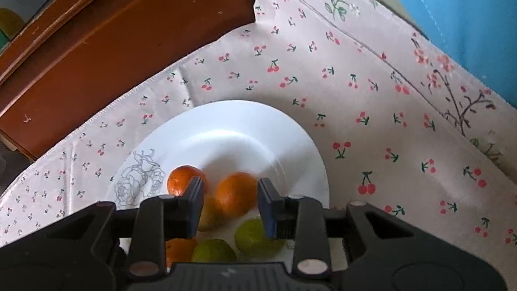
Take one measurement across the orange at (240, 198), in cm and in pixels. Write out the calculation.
Real span ≈ 2.9 cm
Edges: (229, 175), (247, 211)
Apparent span = √((247 − 229)² + (211 − 175)²) = 40 px
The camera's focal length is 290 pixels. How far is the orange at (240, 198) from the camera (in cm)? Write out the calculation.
Depth = focal length × real span / apparent span = 290 × 2.9 / 40 = 21.0 cm
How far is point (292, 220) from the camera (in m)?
0.09
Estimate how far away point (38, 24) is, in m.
0.26
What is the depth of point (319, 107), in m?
0.23
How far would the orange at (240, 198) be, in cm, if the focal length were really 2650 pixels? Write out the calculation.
Depth = focal length × real span / apparent span = 2650 × 2.9 / 40 = 192.1 cm
